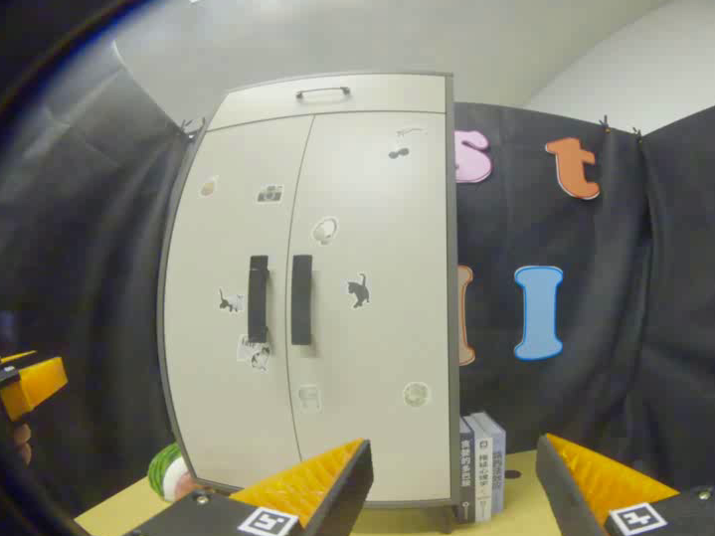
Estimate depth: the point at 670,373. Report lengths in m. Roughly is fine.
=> Looks like 0.58 m.
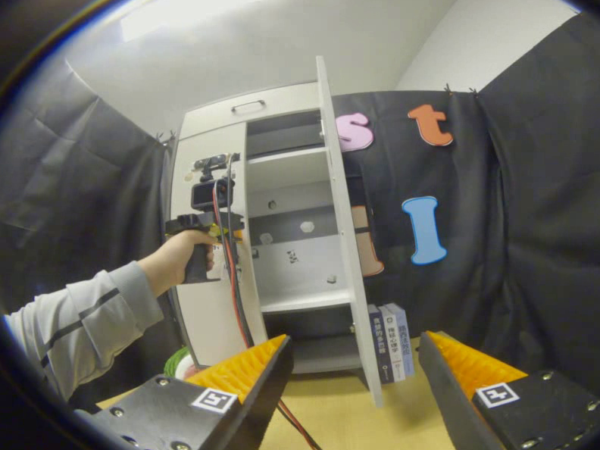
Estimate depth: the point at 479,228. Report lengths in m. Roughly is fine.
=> Looks like 0.82 m.
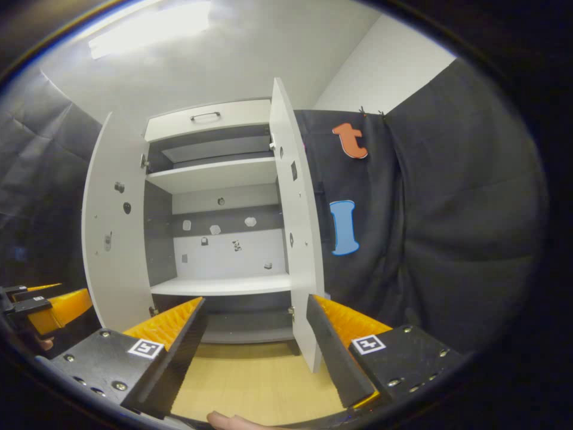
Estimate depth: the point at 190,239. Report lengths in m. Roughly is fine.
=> Looks like 0.76 m.
